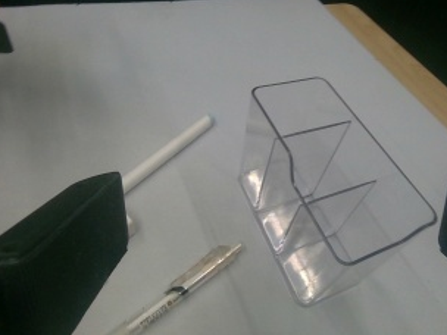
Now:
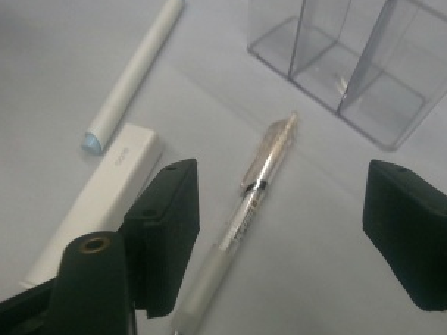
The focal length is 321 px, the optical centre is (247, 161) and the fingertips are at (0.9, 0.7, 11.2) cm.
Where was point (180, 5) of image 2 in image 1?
[207, 125]
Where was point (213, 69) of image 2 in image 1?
[205, 183]
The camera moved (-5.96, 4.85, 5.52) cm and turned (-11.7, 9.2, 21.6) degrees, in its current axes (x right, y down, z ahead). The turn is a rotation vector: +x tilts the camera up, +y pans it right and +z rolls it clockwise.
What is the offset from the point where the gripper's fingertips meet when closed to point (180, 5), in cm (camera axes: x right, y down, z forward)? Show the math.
In image 1: (207, 125)
Lens distortion: small
Without the rotation = (207, 125) rotated by (11.7, -9.2, -21.6) degrees = (127, 84)
Disparity in y = 84 - 5 = 79 px
Pixels from centre = 84 - 161 = -77 px
Depth = (focal length * move down - pixels from centre * move ahead) / disparity = (321 * 4.85 - (-77) * 5.52) / 79 = (1556.85 - (-425.04)) / 79 = 1981.89 / 79 = 25.1 cm
Right of the camera = (x - centre x) * depth / focal length = (180 - 247) * 25.1 / 321 = -5.2 cm
Down from the camera = (y - centre y) * depth / focal length = (5 - 161) * 25.1 / 321 = -12.2 cm
Offset = (right, down, depth) - fingertips = (-5.2, -12.2, 25.1) - (0.9, 0.7, 11.2) = (-6.1, -12.9, 13.9) cm
If I closed now, would that point be between the fingertips? no
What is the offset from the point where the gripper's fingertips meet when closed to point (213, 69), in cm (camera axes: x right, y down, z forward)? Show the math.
In image 1: (205, 183)
Lens distortion: small
Without the rotation = (205, 183) rotated by (11.7, -9.2, -21.6) degrees = (151, 143)
Disparity in y = 143 - 69 = 74 px
Pixels from centre = 143 - 161 = -18 px
Depth = (focal length * move down - pixels from centre * move ahead) / disparity = (321 * 4.85 - (-18) * 5.52) / 74 = (1556.85 - (-99.36)) / 74 = 1656.21 / 74 = 22.4 cm
Right of the camera = (x - centre x) * depth / focal length = (213 - 247) * 22.4 / 321 = -2.4 cm
Down from the camera = (y - centre y) * depth / focal length = (69 - 161) * 22.4 / 321 = -6.4 cm
Offset = (right, down, depth) - fingertips = (-2.4, -6.4, 22.4) - (0.9, 0.7, 11.2) = (-3.3, -7.1, 11.2) cm
If I closed now, would that point be between the fingertips? no
